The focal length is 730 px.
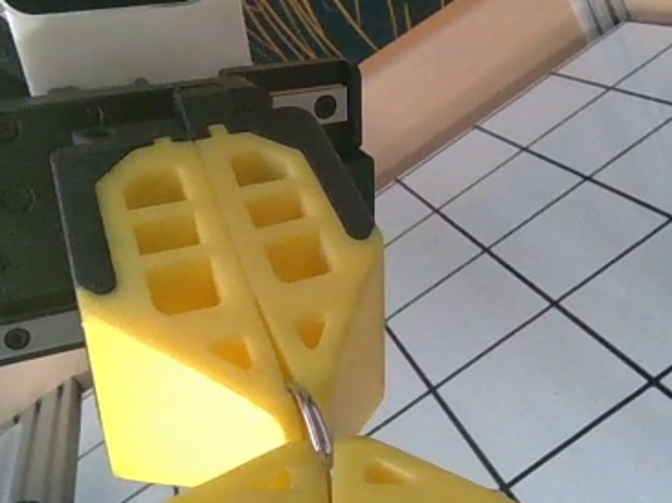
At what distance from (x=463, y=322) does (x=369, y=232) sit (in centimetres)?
41.8

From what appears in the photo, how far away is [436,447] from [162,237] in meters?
0.362

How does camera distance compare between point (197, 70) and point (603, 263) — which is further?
point (603, 263)

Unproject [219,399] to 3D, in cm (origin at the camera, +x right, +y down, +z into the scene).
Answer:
(-1.6, 2.0, 10.1)

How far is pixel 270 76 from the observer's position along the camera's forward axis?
17.3cm

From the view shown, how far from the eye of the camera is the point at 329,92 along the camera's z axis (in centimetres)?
17.8

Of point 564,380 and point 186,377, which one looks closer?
point 186,377

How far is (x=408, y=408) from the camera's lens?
0.490 m

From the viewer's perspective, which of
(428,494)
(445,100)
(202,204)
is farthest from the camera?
(445,100)

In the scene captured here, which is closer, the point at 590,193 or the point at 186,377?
the point at 186,377

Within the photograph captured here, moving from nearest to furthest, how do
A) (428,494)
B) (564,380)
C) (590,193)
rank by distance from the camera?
(428,494)
(564,380)
(590,193)

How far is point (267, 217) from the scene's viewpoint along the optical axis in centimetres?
12.8

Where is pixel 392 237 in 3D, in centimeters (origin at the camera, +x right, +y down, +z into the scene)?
(5.2, -1.3, 67.6)

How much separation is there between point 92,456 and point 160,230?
59.6 cm

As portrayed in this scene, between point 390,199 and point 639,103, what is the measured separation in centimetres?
24.7

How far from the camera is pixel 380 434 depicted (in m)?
0.484

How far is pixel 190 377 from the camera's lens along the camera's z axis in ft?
0.335

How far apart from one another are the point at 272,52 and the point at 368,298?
66.6 centimetres

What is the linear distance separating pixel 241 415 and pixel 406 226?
58.3 cm

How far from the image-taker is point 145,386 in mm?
107

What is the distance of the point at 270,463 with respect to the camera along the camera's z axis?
0.084 m

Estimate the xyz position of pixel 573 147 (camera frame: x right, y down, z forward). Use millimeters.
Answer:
(206, -90, 629)

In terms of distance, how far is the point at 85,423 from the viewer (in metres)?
0.709
